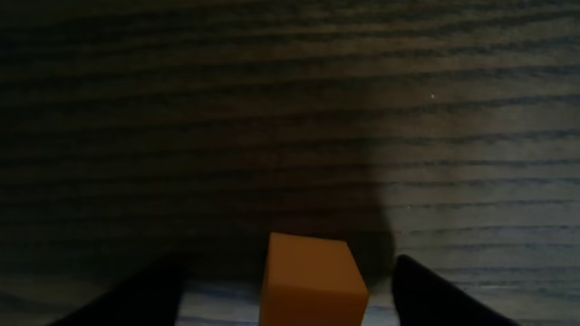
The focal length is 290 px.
- My fingers vs the orange cube: how far apart, left to right (m)?
= right 0.009
